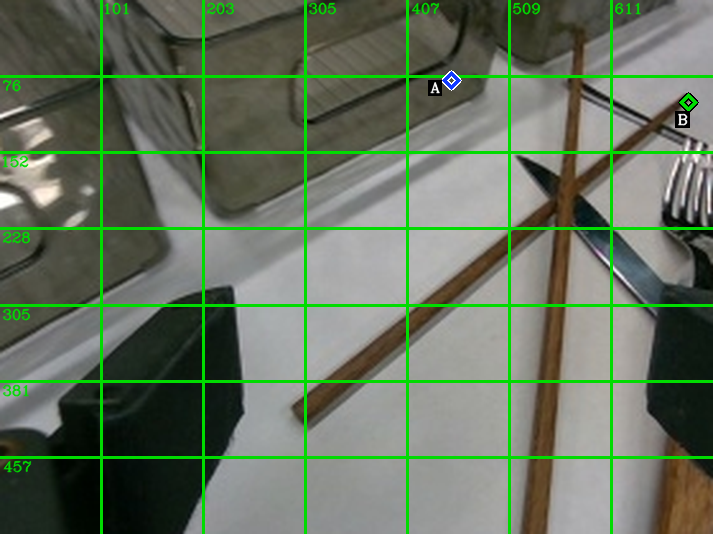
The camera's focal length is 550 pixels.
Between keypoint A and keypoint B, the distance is 13.5 cm.
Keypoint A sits 24.2 cm from the camera.
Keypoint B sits 27.5 cm from the camera.
